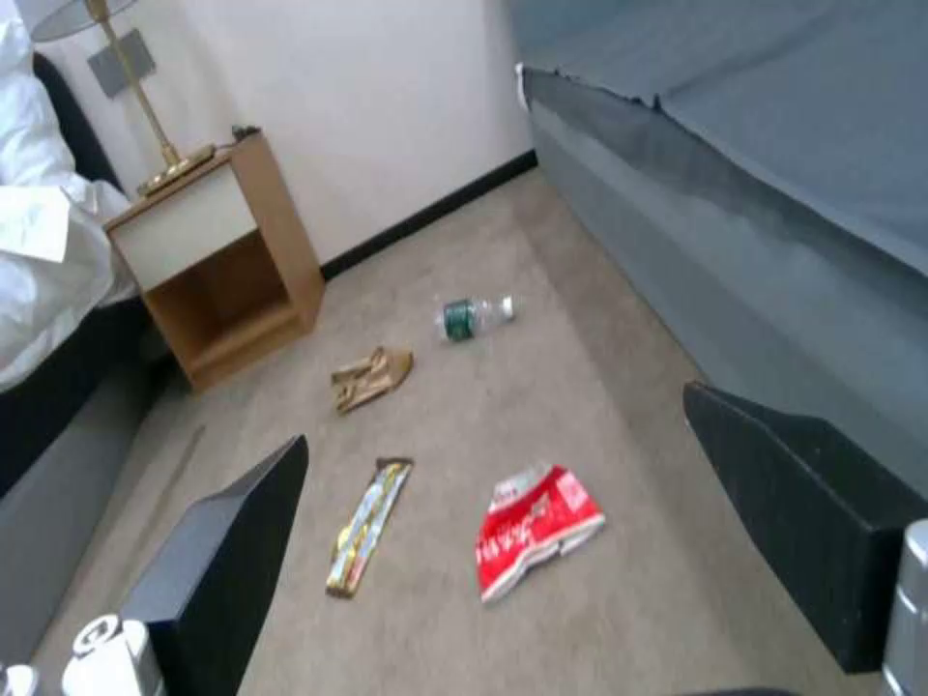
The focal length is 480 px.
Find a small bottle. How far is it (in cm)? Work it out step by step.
Location: (474, 315)
Opposite edges: (437, 325), (517, 309)
Size in the image = √((517 − 437)² + (325 − 309)²) = 82 px
Actual size ≈ 16.7 cm
Depth = focal length × actual size / size in the image = 480 × 16.7 / 82 = 97.8 cm
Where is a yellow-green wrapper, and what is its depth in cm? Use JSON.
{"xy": [369, 523], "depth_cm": 73.2}
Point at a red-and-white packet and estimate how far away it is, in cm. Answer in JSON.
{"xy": [535, 530], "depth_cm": 58.4}
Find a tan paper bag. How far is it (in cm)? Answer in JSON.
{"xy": [371, 377], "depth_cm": 99.0}
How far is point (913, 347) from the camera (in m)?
0.26
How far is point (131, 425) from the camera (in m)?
1.37
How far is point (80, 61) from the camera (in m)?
1.39
